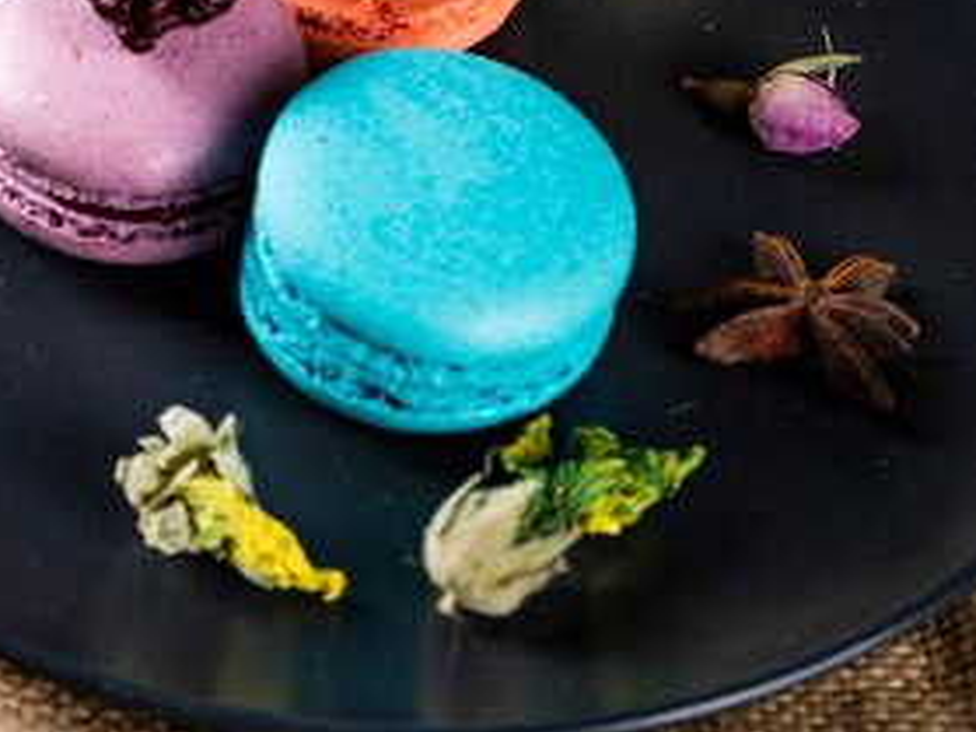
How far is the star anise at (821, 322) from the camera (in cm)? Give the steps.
Endpoints: (710, 293), (915, 349)
Physical span ≈ 2.5 cm
Span in the image = sqrt((915 - 710)^2 + (349 - 293)^2) = 213 px
Focal length ≈ 5480 px
Distance from the camera = focal length * physical span / span in the image = 5480 * 2.5 / 213 = 64.3 cm
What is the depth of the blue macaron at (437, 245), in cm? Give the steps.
Endpoints: (243, 242), (638, 242)
Physical span ≈ 4.6 cm
Span in the image = 638 - 243 = 395 px
Distance from the camera = focal length * physical span / span in the image = 5480 * 4.6 / 395 = 63.8 cm
